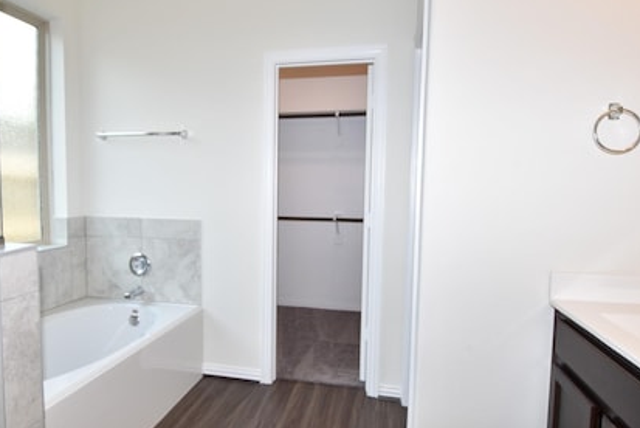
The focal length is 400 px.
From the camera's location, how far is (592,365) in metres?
1.30

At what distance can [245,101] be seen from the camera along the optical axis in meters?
2.47

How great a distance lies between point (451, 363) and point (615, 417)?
51 cm

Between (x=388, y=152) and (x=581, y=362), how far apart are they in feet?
4.55

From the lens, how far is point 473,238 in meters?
1.56

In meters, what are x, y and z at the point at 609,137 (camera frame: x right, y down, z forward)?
(0.99, -0.27, 1.51)

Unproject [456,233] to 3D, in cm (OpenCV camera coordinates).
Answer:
(49, 7, 156)

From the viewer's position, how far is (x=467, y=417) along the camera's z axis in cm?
164

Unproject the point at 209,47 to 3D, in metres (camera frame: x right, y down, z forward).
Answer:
(-0.72, -1.08, 2.46)

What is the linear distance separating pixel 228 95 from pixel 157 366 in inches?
65.1

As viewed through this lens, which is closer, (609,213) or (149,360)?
(609,213)

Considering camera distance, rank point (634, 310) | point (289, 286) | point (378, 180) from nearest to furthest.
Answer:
point (634, 310) < point (378, 180) < point (289, 286)

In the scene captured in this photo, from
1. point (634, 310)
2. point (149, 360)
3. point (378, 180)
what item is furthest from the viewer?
point (378, 180)

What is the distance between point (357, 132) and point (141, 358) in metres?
2.78

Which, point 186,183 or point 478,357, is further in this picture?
point 186,183

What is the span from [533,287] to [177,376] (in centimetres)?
192

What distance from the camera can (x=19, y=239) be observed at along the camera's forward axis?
7.91 ft

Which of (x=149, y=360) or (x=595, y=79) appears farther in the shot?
(x=149, y=360)

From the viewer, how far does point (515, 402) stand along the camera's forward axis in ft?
5.34

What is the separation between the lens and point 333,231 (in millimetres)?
4073

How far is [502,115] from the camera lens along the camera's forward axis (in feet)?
4.95

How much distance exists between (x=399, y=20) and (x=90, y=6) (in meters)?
2.07

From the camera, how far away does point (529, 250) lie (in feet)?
5.11
